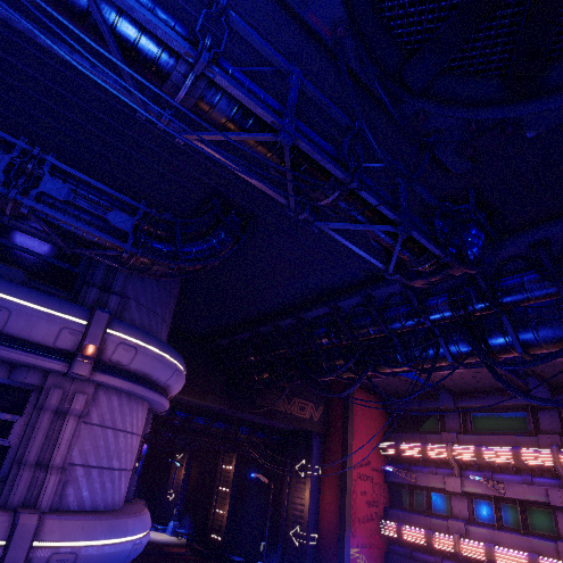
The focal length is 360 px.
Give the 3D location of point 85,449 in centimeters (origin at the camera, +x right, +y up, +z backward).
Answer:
(-506, -435, -880)

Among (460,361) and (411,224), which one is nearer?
(411,224)

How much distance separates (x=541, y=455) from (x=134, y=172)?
883 inches

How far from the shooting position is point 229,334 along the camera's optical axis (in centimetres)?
1903

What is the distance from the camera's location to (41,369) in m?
8.47

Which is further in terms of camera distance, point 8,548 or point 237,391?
point 237,391

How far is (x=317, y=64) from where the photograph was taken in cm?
657

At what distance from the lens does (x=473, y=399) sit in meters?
22.9

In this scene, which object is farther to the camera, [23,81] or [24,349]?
[24,349]

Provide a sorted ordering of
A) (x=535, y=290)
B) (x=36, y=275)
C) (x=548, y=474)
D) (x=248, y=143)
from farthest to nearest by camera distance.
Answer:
(x=548, y=474) > (x=535, y=290) > (x=36, y=275) > (x=248, y=143)

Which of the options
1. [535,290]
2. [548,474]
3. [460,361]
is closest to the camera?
[535,290]

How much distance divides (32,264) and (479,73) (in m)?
10.7

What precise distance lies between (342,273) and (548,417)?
52.4ft

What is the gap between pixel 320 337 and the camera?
50.6 feet

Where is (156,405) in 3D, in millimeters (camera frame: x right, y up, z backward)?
(-4185, -4133, -11623)

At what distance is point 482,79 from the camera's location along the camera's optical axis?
5.99 meters

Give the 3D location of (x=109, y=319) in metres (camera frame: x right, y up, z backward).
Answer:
(-4.50, -0.98, -9.10)

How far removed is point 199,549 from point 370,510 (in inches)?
530

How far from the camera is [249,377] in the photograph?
65.6ft

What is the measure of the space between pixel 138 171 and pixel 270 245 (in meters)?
4.42

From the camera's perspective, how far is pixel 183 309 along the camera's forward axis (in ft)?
56.3

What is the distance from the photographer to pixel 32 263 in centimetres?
943

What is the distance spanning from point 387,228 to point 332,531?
73.7 feet
